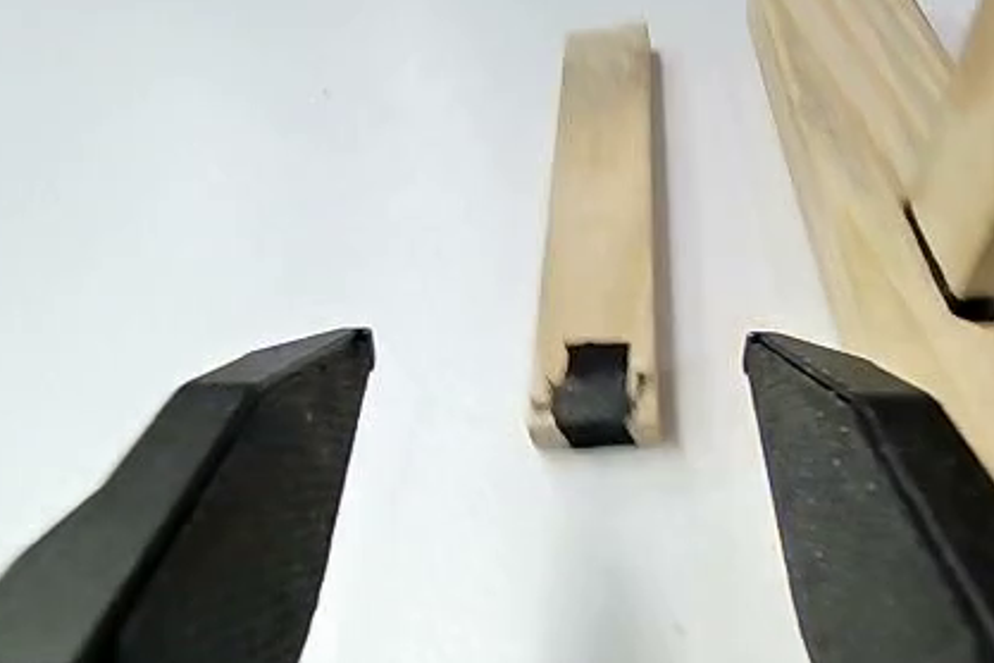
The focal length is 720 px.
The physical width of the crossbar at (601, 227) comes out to 1.0 inches.
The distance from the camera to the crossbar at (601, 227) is 6.4 inches.
